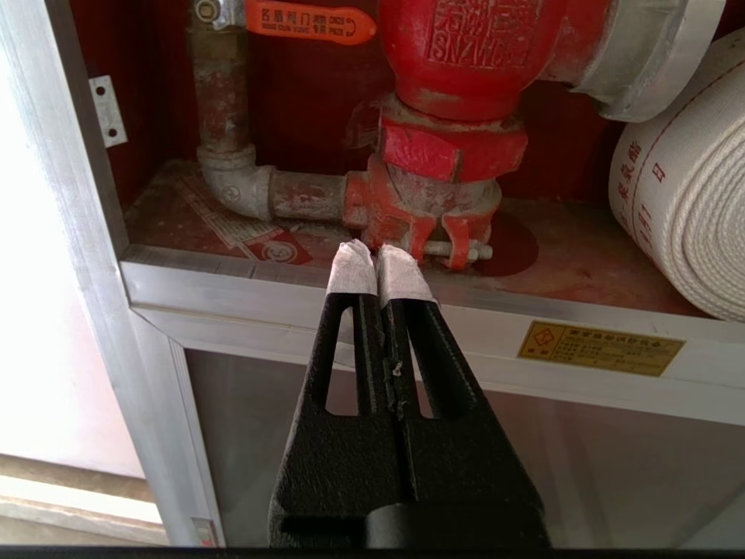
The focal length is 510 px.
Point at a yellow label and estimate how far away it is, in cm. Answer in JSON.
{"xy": [599, 348], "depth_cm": 31.9}
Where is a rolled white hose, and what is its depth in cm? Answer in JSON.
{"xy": [733, 186], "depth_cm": 28.3}
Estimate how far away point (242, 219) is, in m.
0.401
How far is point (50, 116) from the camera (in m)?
0.268
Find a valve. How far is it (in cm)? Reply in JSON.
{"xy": [462, 62], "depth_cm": 26.1}
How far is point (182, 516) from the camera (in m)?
0.574
